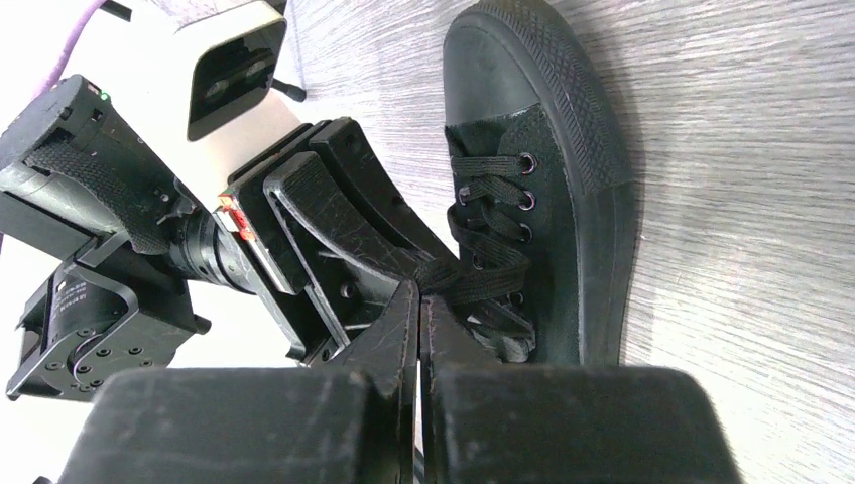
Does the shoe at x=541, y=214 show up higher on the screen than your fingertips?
yes
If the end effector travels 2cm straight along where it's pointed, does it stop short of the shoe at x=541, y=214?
yes
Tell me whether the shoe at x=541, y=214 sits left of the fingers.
no
